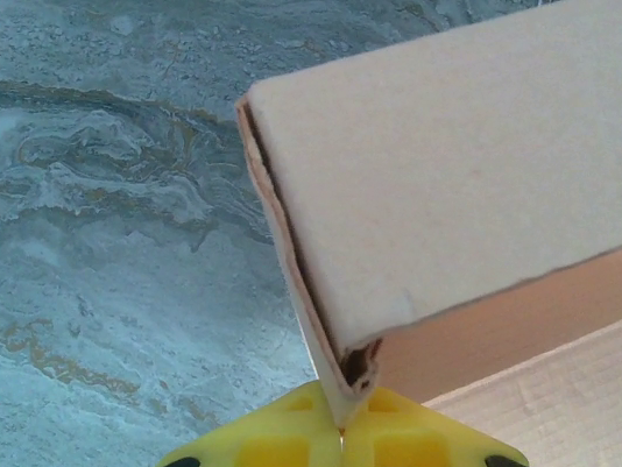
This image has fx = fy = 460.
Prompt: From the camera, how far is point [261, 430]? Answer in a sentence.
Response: From where the picture was taken, point [261, 430] is about 7.1 centimeters away.

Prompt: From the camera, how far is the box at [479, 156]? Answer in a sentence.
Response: From where the picture was taken, the box at [479, 156] is about 5.8 centimeters away.

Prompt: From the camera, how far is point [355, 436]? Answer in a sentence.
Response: From where the picture was taken, point [355, 436] is about 6.8 centimeters away.

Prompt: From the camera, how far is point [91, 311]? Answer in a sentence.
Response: From where the picture was taken, point [91, 311] is about 21.1 centimeters away.

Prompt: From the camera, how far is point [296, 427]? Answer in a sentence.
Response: From where the picture was taken, point [296, 427] is about 7.1 centimeters away.

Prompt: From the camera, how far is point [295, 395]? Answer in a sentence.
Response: From where the picture was taken, point [295, 395] is about 8.3 centimeters away.

